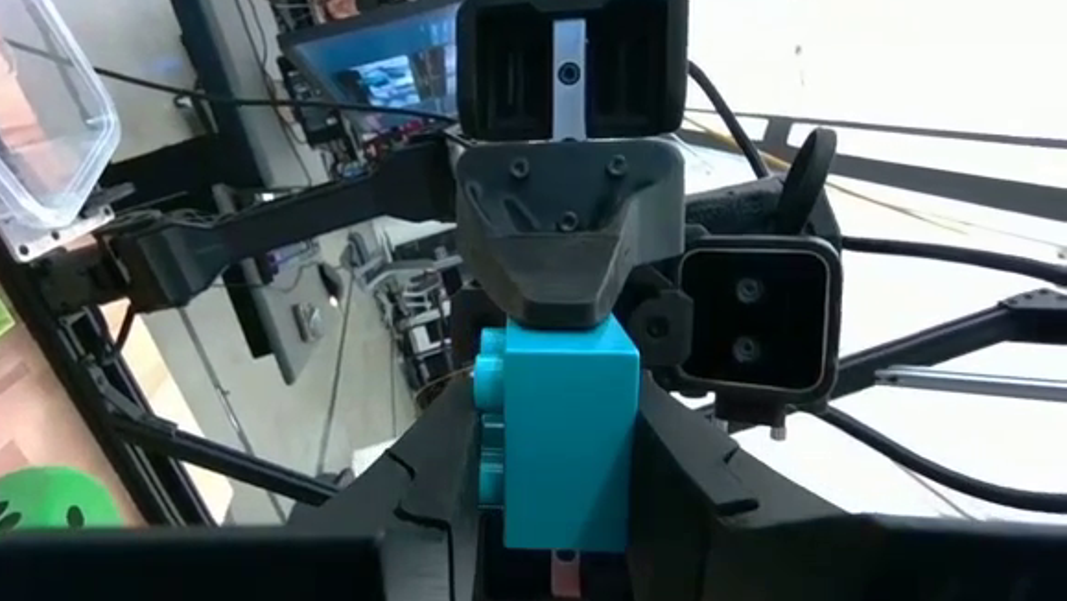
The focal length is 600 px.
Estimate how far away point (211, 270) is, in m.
0.535
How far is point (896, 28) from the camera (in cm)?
202.1
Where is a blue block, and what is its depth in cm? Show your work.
Pixel: (570, 371)
Edge pixels: (504, 435), (633, 435)
Size in pixels = 633 - 504 = 129 px
True size ≈ 1.9 cm
Depth = focal length × true size / size in pixels = 600 × 1.9 / 129 = 8.8 cm
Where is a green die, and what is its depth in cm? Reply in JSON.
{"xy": [45, 498], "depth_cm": 38.3}
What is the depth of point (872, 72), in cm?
206.0
